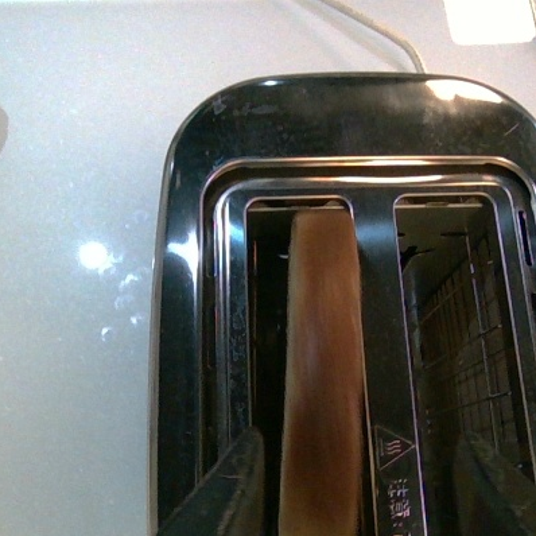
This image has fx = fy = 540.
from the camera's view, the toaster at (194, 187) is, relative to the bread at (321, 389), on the left.
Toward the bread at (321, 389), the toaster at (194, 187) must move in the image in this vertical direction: down.
